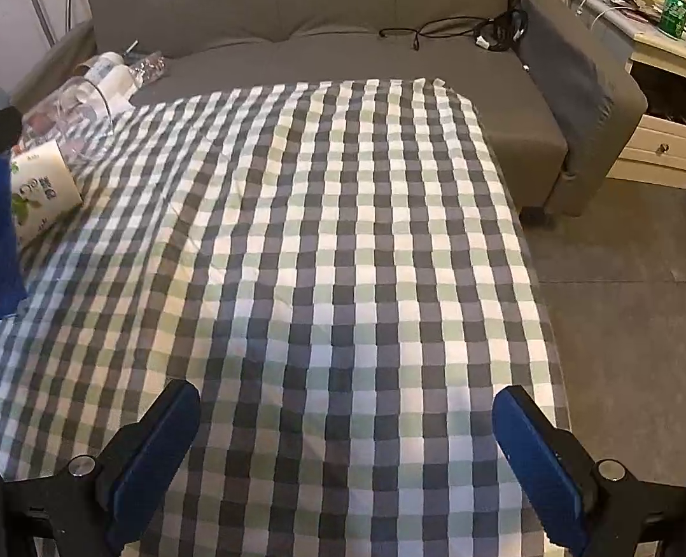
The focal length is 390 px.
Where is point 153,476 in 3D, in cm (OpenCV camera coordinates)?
(-4.4, 4.5, 7.4)

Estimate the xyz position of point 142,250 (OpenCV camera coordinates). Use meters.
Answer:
(-0.116, -0.016, 0.207)

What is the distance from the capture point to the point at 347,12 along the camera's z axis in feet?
2.67

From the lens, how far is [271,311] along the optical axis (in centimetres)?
17.8

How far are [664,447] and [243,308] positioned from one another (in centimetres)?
83.8

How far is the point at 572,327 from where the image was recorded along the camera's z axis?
0.70 meters

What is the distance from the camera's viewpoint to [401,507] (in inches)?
4.96

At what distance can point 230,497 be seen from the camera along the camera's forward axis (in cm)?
13.0

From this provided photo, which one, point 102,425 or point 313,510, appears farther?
point 102,425

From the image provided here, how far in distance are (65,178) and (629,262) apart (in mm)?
1049

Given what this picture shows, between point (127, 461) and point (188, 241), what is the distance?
156 mm

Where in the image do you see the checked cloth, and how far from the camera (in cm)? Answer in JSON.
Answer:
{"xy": [336, 257], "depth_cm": 19.4}

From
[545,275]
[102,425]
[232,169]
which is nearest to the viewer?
[102,425]

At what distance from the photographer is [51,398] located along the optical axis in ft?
0.51

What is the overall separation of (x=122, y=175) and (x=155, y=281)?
4.84 inches

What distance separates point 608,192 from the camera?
0.90 meters

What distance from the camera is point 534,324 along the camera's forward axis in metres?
0.16

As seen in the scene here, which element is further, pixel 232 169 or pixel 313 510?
pixel 232 169
